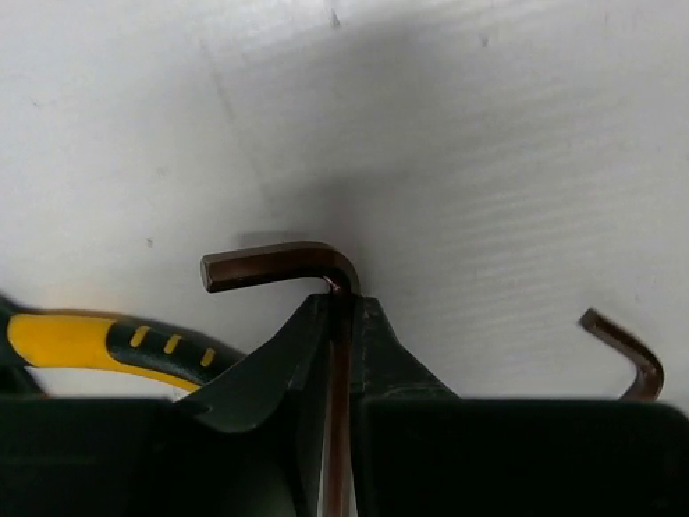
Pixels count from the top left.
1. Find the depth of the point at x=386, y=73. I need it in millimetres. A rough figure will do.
131 mm
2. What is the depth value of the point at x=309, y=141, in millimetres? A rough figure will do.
139 mm
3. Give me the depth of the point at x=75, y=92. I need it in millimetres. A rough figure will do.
137 mm
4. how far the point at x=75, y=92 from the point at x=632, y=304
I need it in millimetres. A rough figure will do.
159 mm
